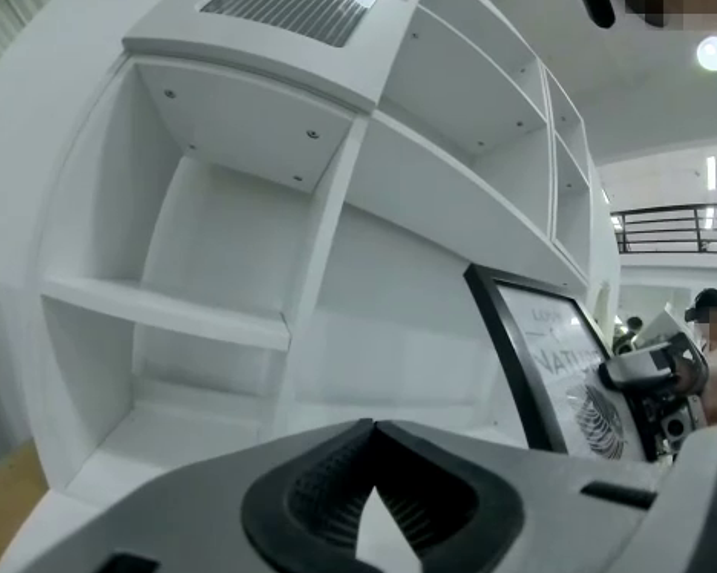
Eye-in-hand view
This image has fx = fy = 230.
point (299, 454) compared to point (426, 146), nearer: point (299, 454)
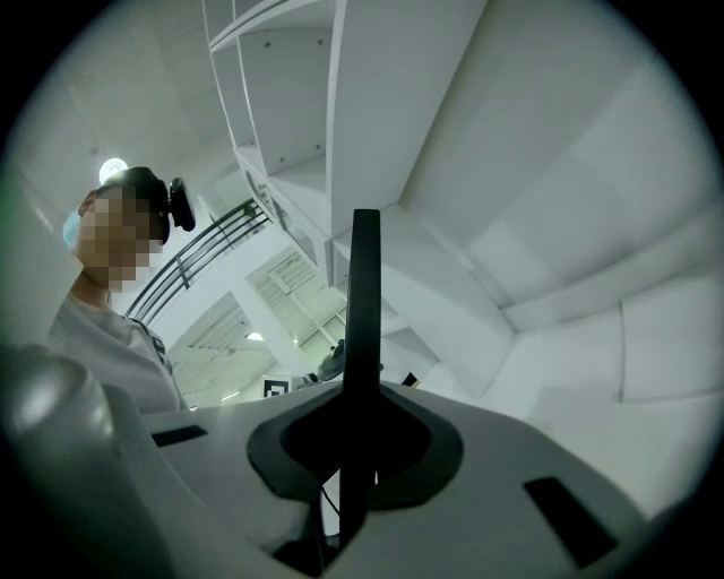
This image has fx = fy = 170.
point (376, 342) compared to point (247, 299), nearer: point (376, 342)
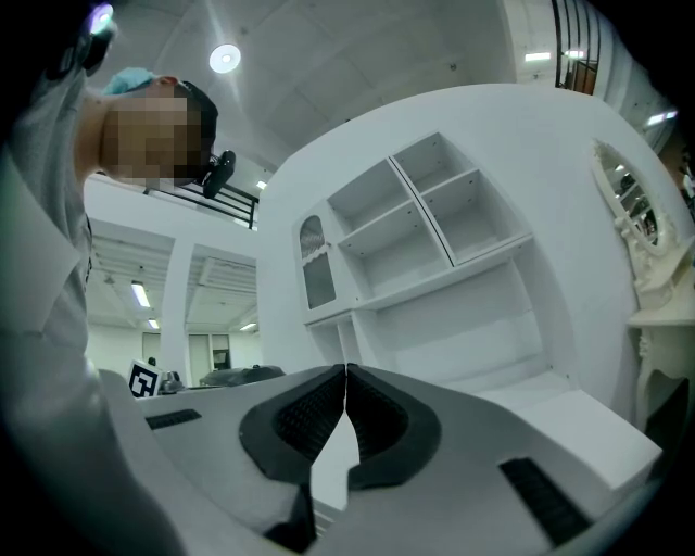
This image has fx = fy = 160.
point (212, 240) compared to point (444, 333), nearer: point (444, 333)
